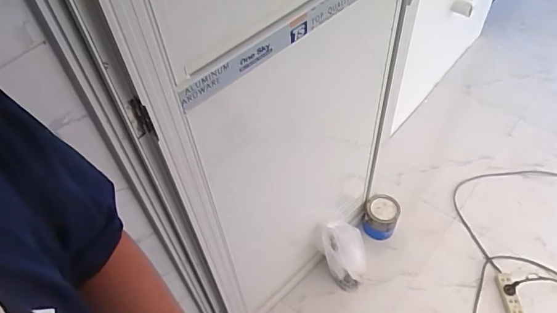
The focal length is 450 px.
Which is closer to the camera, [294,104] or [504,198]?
[294,104]

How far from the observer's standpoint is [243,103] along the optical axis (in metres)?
0.776

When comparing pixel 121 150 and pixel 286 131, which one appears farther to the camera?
pixel 286 131

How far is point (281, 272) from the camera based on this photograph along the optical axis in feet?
4.759

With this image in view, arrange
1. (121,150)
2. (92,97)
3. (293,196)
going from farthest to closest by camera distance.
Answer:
(293,196), (121,150), (92,97)

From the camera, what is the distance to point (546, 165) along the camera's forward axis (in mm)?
1840

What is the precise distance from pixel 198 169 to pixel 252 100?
0.154 meters

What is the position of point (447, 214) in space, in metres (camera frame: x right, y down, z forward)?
(0.651, 0.225, 1.725)

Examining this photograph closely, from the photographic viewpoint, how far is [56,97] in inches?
20.85

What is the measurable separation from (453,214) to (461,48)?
96.7cm

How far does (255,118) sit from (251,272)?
2.422ft

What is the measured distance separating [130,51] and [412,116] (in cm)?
163.4

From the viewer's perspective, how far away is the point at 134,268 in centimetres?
42.4

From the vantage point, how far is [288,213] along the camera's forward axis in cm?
136.7

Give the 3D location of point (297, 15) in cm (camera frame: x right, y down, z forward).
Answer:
(3.0, -22.5, 71.6)

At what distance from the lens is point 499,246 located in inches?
63.15

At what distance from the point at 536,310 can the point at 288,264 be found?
0.800 m

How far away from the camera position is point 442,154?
1898mm

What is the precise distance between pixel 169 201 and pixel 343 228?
799 millimetres

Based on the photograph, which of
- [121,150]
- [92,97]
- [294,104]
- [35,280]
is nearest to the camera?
[35,280]

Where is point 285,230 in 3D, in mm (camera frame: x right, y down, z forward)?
(22, 232, 1396)

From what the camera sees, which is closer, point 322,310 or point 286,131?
point 286,131

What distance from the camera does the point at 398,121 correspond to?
1.970 metres
